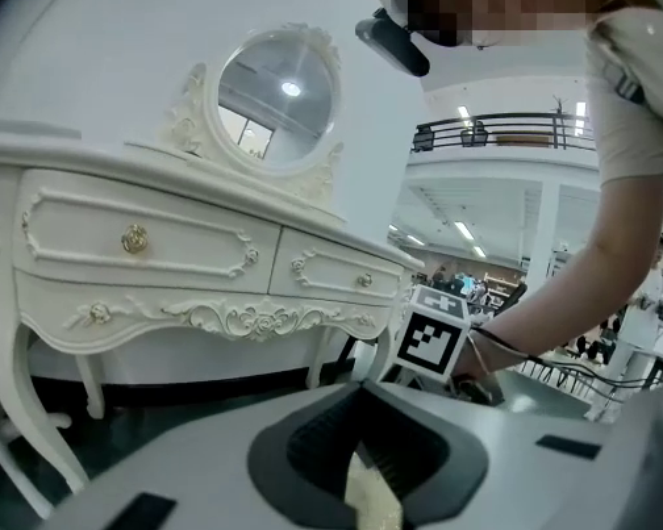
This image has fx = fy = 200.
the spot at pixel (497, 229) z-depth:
3.806 m
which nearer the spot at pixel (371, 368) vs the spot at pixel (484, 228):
The spot at pixel (371, 368)
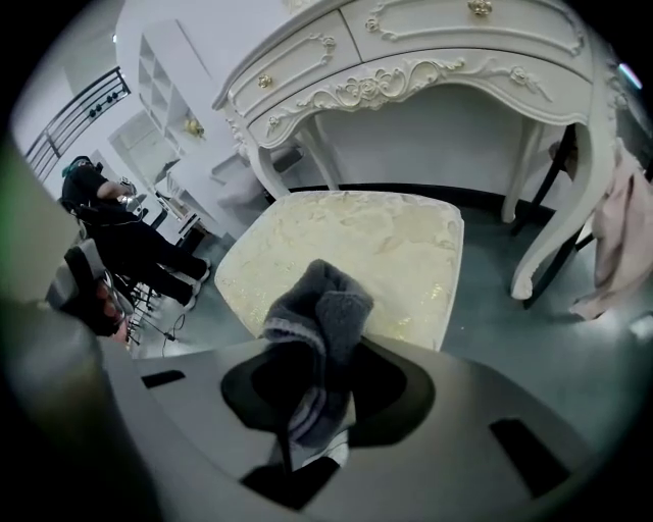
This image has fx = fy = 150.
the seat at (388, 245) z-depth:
0.146 m
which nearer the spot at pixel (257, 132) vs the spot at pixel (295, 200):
The spot at pixel (295, 200)
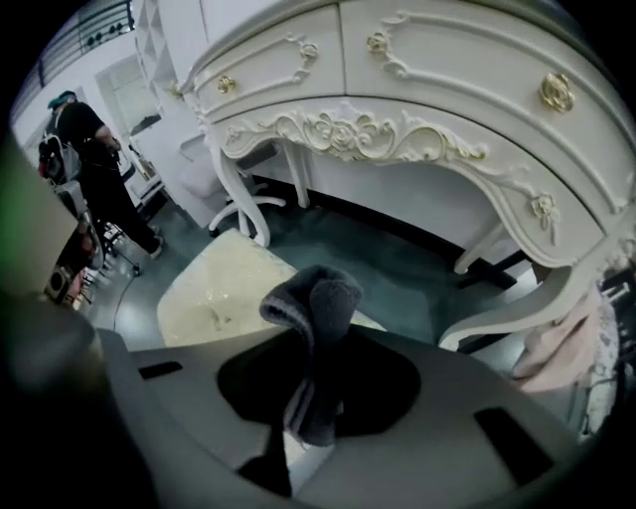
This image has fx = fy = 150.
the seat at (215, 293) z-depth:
0.198 m
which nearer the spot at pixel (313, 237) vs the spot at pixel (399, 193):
The spot at pixel (399, 193)
